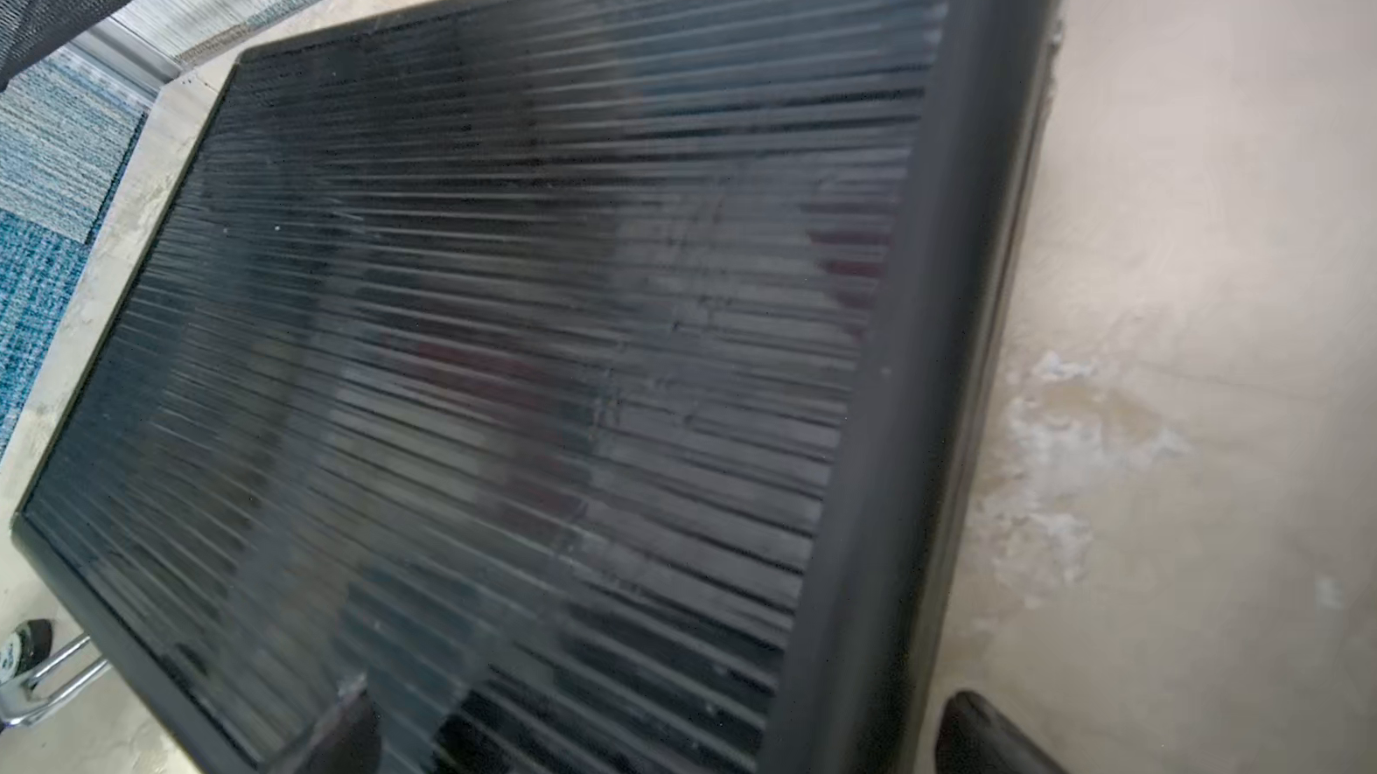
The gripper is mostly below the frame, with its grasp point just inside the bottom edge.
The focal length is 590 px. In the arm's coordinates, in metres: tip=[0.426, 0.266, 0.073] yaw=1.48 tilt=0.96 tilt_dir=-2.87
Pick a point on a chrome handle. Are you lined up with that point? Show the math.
Chrome handle: at (32, 710)
Where the gripper would land if lowered straight down: (665, 739)
Error right in the picture: about -0.243 m
Error up in the picture: about -0.003 m
Picture right, in the arm's axes = (cos(yaw), sin(yaw)) = (cos(1.48), sin(1.48)) = (0.091, 0.996)
Picture up, in the arm's axes = (-sin(yaw), cos(yaw)) = (-0.996, 0.091)
Move = error right * picture right + error up * picture up = -0.243 * (0.091, 0.996) + (-0.003) * (-0.996, 0.091) = (-0.019, -0.242) m
Goal = tip + move = (0.426, 0.266) + (-0.019, -0.242) = (0.407, 0.024) m
Distance to move = sqrt((-0.019)^2 + (-0.242)^2) = 0.243 m
Lined up (within 0.02 m)? 0.243 >= 0.02, so no
